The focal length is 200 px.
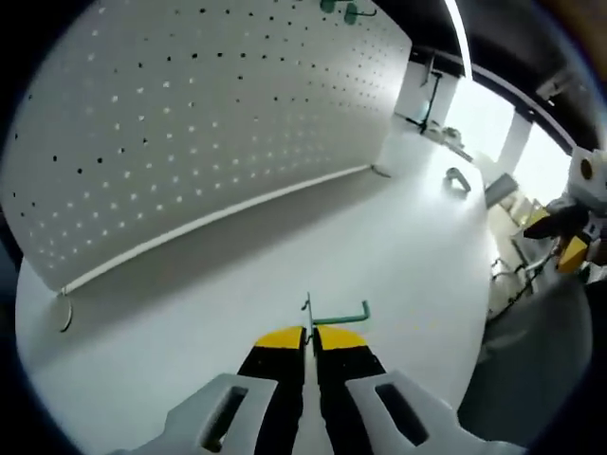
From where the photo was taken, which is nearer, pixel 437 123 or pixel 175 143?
pixel 175 143

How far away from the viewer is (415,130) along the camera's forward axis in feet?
5.435

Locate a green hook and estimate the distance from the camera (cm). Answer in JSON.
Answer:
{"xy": [350, 318], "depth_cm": 18.6}

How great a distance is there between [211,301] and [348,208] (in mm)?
248

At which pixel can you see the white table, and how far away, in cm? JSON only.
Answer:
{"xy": [285, 257], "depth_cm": 23.0}

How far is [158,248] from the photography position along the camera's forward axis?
199 millimetres

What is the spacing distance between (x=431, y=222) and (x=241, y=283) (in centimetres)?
36.1

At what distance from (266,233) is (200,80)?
0.647ft

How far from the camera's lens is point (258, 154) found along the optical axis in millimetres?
243

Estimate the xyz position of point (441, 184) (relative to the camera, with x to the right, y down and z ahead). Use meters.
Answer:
(0.449, -0.157, 0.549)

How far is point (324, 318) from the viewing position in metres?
0.183

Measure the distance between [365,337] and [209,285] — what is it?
16.5cm

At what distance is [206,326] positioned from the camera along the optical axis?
15.3 cm

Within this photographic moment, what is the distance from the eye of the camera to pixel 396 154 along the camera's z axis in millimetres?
652

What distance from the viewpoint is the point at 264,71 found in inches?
6.58

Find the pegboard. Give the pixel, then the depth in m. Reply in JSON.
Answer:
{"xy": [190, 123], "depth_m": 0.155}

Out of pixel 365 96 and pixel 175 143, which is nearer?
pixel 175 143

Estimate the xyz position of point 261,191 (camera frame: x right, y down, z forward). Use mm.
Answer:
(-67, -59, 290)

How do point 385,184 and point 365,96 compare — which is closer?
point 365,96

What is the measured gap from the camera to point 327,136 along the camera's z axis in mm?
310
